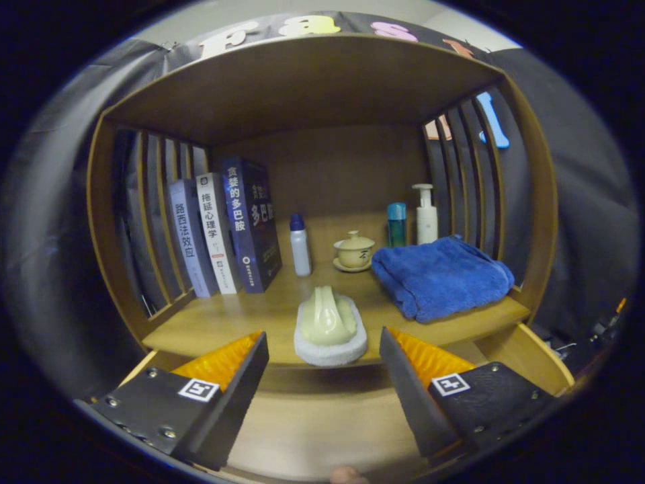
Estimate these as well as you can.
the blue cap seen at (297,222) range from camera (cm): 40.5
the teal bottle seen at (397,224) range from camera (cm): 40.0
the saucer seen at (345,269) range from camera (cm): 40.0
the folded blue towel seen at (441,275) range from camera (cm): 22.8
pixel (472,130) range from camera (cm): 26.0
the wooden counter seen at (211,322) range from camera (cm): 26.0
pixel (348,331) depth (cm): 18.1
